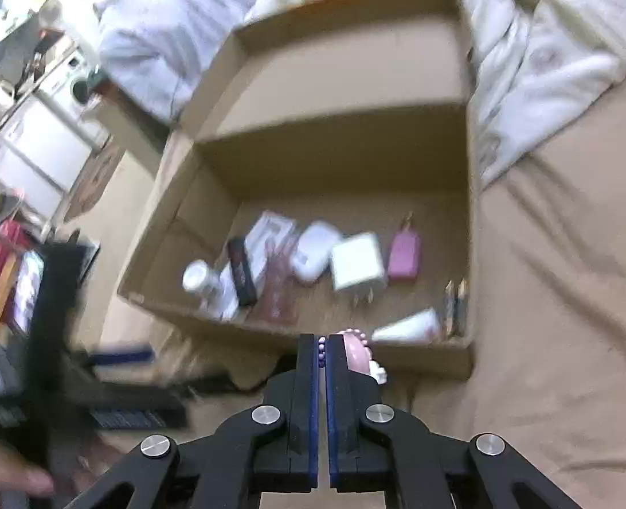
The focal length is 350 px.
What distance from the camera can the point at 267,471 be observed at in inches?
2.59

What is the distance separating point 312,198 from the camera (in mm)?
375

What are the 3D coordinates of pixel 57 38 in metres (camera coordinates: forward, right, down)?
(2.007, -2.218, -1.856)

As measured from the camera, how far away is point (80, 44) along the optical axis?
219.8cm

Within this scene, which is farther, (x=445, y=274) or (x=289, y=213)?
(x=289, y=213)

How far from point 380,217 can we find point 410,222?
1.25 inches

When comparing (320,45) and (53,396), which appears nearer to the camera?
(53,396)

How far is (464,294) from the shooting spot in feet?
0.822

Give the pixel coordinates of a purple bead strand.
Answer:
[322, 350]

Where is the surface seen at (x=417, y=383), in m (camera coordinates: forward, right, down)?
(0.232, 0.074, 0.092)

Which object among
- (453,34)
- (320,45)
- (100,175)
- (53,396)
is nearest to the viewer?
(53,396)

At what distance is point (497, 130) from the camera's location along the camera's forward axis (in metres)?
0.295

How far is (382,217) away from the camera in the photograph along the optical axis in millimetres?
327

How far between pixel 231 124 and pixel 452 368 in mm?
294

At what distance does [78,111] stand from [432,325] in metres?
3.104

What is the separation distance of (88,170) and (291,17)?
8.811 feet

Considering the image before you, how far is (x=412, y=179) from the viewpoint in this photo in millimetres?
312

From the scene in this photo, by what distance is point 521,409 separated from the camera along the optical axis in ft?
0.618
